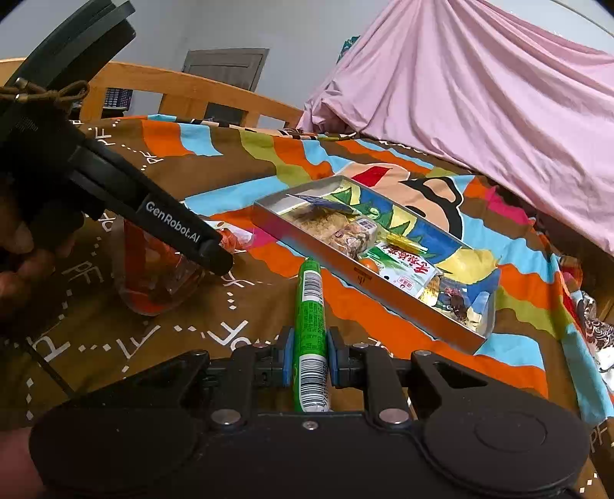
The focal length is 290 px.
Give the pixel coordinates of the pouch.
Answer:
[154,280]

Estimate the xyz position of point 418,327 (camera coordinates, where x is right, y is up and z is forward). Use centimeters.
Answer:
(12.4, -7.2, 30.8)

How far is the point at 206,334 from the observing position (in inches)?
6.75

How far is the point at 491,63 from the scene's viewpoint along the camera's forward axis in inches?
23.53

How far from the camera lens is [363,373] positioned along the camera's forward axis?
0.308 ft

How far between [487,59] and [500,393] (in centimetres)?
101.5

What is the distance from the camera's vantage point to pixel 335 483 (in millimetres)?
38

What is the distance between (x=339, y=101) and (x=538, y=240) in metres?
0.706

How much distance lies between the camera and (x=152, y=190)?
9.6 cm

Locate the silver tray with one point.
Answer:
(388, 303)

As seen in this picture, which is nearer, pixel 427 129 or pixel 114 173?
pixel 114 173

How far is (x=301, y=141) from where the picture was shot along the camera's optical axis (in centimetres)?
61.3

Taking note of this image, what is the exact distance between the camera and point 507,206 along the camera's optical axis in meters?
0.570

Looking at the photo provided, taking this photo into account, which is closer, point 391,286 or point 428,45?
point 391,286

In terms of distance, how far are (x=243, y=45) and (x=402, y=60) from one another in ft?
3.556

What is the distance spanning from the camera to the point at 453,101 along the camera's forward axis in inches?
27.87

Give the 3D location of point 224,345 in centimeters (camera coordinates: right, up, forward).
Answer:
(-5.4, -5.1, 17.1)

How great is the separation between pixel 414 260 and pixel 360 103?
2.306ft

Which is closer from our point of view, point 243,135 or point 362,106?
point 243,135
